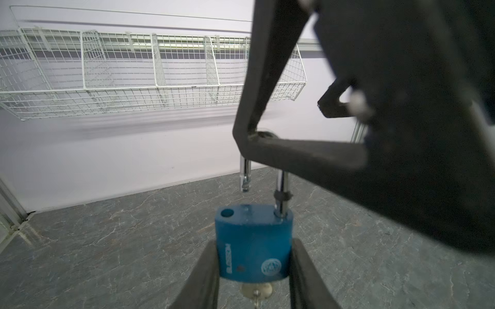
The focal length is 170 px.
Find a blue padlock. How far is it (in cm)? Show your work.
Location: (253, 232)
Edge pixels: (216, 243), (291, 243)
Apparent size = 291 - 216 = 75 px
Actual size: about 3.5 cm
Depth = focal length * actual size / apparent size = 170 * 3.5 / 75 = 7.9 cm
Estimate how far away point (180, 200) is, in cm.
50.7
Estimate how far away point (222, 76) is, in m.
0.515
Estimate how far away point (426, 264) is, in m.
0.364
